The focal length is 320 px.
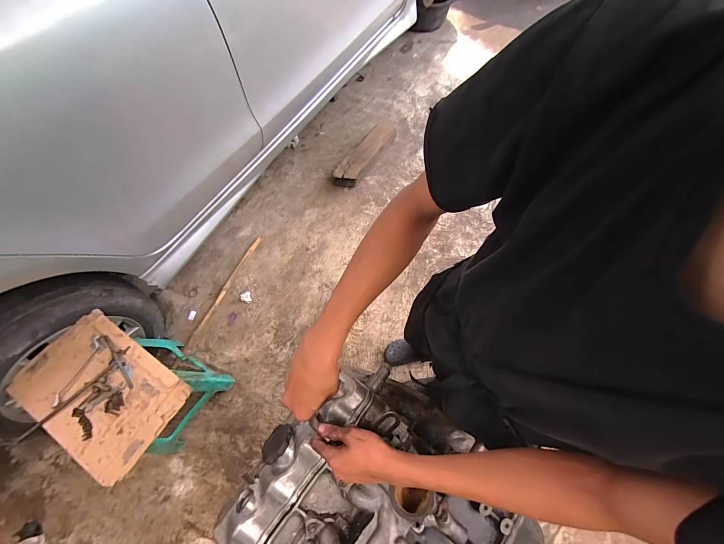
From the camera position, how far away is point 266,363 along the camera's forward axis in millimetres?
1355

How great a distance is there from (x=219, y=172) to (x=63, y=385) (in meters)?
0.77

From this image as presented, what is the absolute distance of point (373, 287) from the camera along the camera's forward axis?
1.365 ft

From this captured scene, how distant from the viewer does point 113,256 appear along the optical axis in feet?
3.02

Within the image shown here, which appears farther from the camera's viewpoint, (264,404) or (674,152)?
(264,404)

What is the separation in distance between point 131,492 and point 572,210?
1604mm

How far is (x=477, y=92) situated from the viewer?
29.3 centimetres

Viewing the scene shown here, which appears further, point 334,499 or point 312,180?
point 312,180

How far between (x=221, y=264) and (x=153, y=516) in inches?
38.77

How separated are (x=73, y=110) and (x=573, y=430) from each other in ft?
3.48

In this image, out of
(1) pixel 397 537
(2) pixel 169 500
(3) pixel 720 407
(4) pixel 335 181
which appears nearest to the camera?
(3) pixel 720 407

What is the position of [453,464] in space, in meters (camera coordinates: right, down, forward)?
(0.116, 0.243, 0.406)

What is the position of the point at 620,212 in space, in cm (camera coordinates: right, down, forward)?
(16.3, -3.7, 20.3)

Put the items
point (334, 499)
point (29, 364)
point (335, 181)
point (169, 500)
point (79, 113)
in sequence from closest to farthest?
point (334, 499) → point (79, 113) → point (29, 364) → point (169, 500) → point (335, 181)

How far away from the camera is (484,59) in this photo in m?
2.06

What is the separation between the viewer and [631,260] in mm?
203

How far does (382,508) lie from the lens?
46.9 cm

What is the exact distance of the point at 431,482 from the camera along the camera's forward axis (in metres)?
0.41

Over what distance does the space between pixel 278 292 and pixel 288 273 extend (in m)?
0.10

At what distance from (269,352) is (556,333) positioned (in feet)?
4.18

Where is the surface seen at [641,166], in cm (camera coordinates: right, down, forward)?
(16.7, -6.3, 19.1)

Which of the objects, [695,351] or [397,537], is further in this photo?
[397,537]

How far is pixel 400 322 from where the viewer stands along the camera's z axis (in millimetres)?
1430
